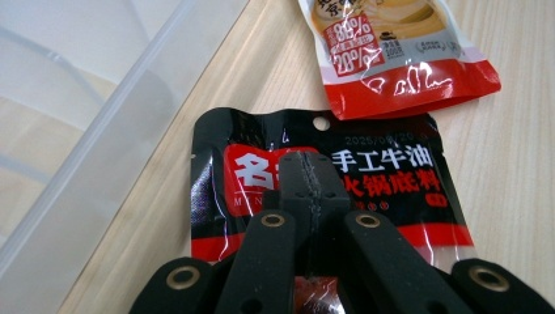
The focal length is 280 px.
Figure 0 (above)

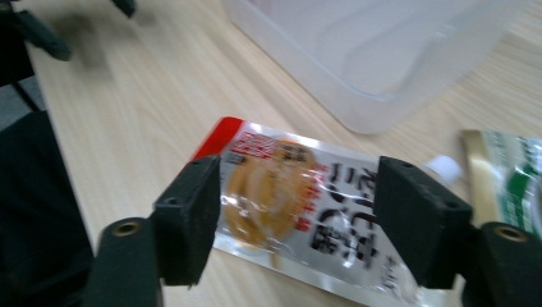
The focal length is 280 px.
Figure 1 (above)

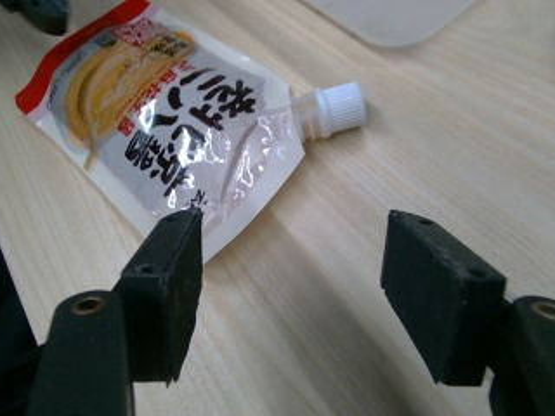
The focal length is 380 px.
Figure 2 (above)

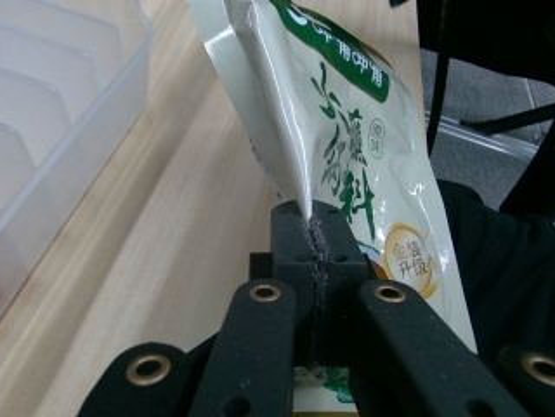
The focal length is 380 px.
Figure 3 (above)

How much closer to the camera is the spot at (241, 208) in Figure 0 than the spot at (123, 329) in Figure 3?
6.3 cm
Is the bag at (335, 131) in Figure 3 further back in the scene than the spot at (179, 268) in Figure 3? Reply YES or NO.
NO
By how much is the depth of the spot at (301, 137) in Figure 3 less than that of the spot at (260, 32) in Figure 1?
13.2 cm
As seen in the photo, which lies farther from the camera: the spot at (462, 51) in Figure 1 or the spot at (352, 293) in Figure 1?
the spot at (462, 51) in Figure 1
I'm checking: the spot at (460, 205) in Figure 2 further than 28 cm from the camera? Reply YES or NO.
NO
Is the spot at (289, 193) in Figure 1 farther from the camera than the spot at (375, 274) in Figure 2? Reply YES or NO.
YES
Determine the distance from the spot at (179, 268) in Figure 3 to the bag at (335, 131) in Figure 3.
about 10.4 cm
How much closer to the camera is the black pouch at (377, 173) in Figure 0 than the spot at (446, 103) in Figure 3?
132.3 cm
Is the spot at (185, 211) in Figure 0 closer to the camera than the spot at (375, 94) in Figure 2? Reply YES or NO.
YES
